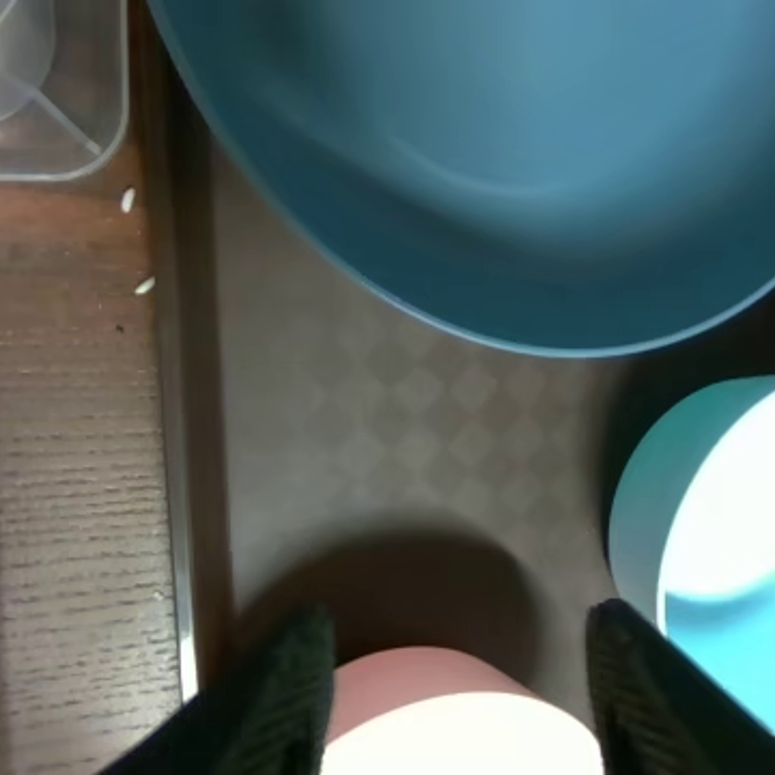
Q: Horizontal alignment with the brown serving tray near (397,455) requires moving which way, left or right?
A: Relative to my fingers, the brown serving tray near (397,455) is on my left.
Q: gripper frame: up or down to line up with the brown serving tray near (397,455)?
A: In the tool frame, pointing straight at the brown serving tray near (397,455) requires the gripper to move down.
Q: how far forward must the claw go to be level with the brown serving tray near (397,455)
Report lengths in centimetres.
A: In the gripper's forward direction, the gap from the tips to the brown serving tray near (397,455) measures 10.9 cm.
